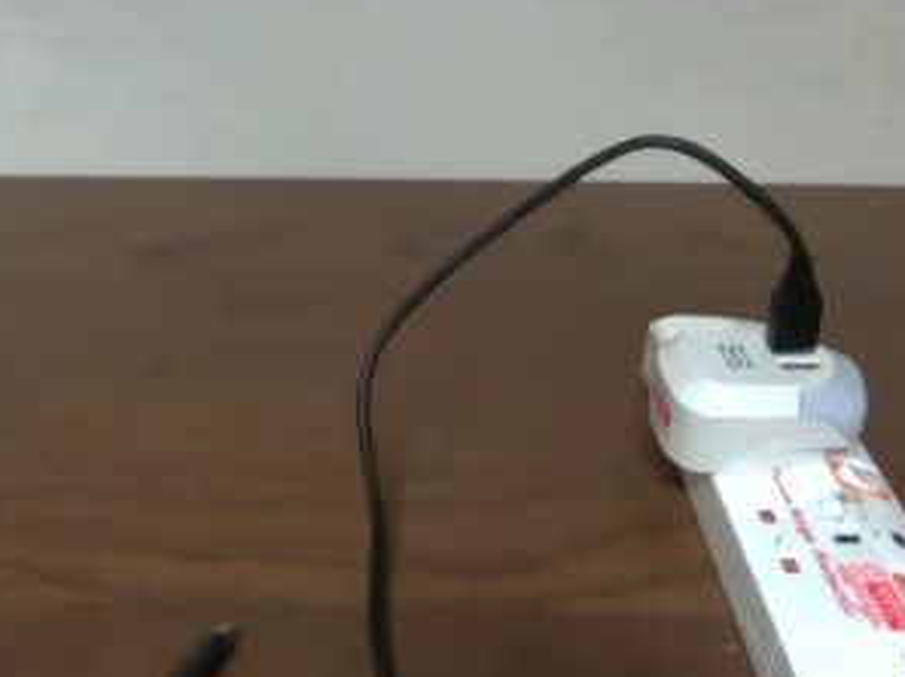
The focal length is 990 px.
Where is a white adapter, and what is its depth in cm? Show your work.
Pixel: (815, 541)
Opposite edges: (724, 578), (899, 508)
Span in the image = √((899 - 724)² + (578 - 508)²) = 188 px
Real span ≈ 5.9 cm
Depth = focal length · real span / span in the image = 990 · 5.9 / 188 = 31.1 cm
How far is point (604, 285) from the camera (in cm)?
49.6
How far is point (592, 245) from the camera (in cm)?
53.2
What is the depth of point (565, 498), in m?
0.361
